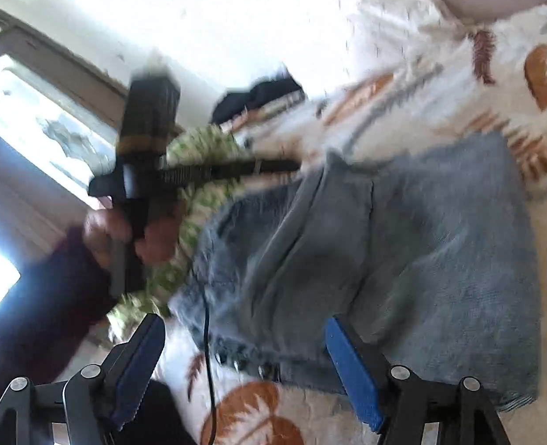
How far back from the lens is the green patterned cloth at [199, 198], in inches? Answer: Roughly 21.1 in from the viewpoint.
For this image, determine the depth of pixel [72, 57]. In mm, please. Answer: That's 935 mm.
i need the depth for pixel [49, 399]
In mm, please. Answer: That's 45 mm.
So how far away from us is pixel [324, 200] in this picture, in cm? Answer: About 25.6 cm.
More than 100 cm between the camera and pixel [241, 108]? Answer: Nope
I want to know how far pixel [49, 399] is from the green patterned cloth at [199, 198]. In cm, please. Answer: roughly 50.9 cm
